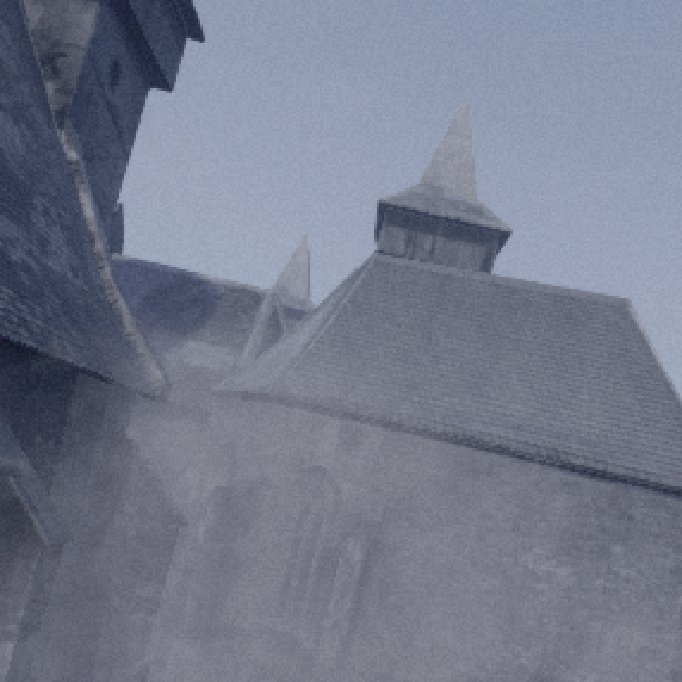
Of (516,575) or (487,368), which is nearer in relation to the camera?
(516,575)

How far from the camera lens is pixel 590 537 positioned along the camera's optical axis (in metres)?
15.2

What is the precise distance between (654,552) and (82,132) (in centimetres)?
1387

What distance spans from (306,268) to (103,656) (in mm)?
36556

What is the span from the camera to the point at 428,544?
15.9 m

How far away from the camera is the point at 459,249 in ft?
83.7

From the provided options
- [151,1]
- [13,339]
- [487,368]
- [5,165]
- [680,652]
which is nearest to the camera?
[13,339]

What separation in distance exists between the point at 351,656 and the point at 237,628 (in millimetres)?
2633

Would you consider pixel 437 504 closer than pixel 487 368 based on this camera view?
Yes

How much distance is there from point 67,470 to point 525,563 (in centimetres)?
925

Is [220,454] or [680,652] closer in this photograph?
[680,652]

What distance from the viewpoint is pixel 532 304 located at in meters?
19.3

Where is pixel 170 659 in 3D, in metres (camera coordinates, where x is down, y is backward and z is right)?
(6.67, -15.32, -3.51)

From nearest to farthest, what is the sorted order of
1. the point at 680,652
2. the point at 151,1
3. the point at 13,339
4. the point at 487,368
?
1. the point at 13,339
2. the point at 680,652
3. the point at 151,1
4. the point at 487,368

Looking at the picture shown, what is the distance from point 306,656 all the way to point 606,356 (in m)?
9.77

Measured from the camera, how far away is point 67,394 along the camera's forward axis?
1109cm

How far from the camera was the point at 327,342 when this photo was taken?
18.6m

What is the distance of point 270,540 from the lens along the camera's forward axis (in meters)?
16.7

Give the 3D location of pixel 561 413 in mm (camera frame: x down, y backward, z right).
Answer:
(1690, -16628, 4923)

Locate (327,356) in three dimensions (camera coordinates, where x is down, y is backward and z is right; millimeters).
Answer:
(478, -18261, -265)

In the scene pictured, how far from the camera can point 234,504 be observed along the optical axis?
53.4 ft

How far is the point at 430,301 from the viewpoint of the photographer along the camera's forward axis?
19.5 metres

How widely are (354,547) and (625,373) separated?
7.63 metres
